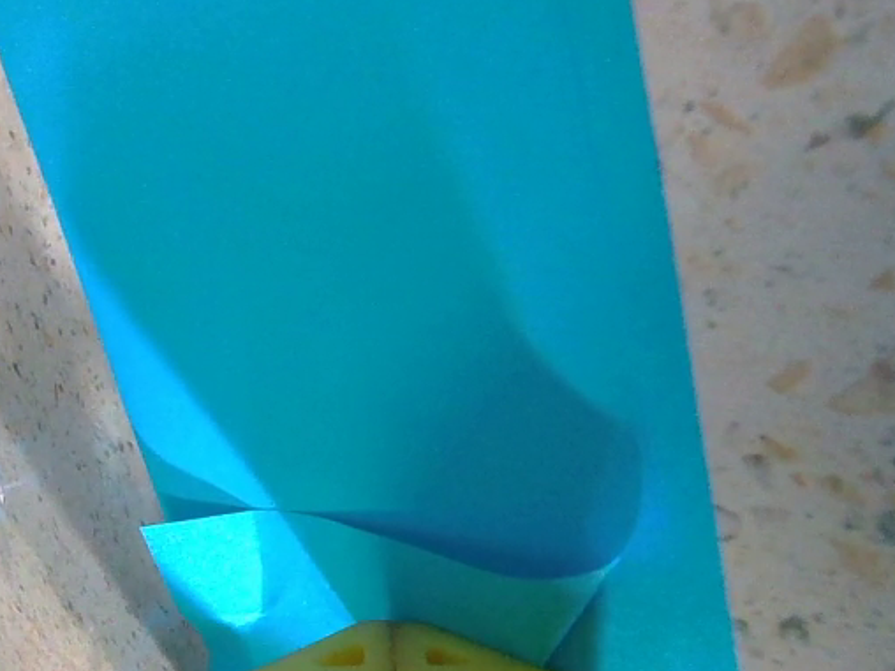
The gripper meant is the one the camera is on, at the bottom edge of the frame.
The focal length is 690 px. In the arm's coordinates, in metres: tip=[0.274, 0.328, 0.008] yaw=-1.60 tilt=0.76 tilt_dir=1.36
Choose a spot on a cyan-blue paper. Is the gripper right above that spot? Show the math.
Cyan-blue paper: at (360, 201)
Spot straight below the gripper: (405, 652)
Error right in the picture ≈ -0.004 m
Error up in the picture ≈ 0.059 m
Picture right, in the arm's axes = (cos(yaw), sin(yaw)) = (cos(-1.60), sin(-1.60)) = (-0.029, -1.000)
Picture up, in the arm's axes = (-sin(yaw), cos(yaw)) = (1.000, -0.029)
Move = error right × picture right + error up × picture up = -0.004 × (-0.029, -1.000) + 0.059 × (1.000, -0.029) = (0.059, 0.002) m
Target = tip + move = (0.274, 0.328) + (0.059, 0.002) = (0.333, 0.330) m
Length of the move = √(0.059² + 0.002²) = 0.059 m
Lined up (within 0.02 m)? 0.059 ≥ 0.02, so no
